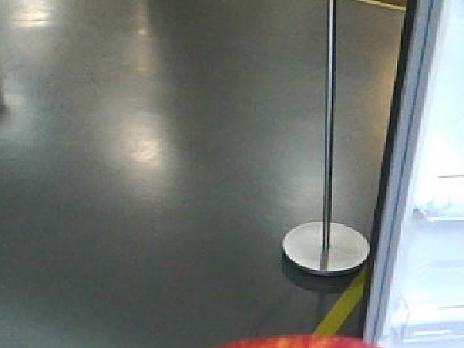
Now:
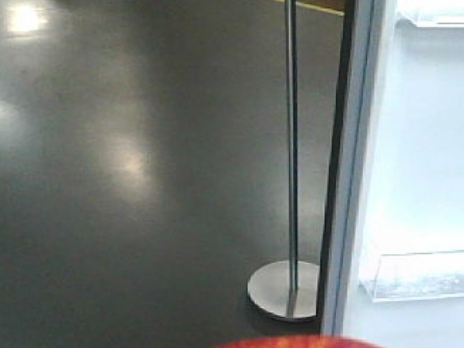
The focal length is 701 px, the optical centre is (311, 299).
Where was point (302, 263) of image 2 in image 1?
[334, 224]
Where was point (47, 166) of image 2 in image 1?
[86, 138]
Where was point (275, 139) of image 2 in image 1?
[298, 114]
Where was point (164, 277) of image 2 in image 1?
[205, 236]
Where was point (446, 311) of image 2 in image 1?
out of view
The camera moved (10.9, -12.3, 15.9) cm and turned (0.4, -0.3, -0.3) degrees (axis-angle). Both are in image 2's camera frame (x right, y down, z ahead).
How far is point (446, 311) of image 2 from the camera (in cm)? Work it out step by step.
Match in image 1: out of view, so can't triangulate
Depth by eye ≈ 110.5 cm
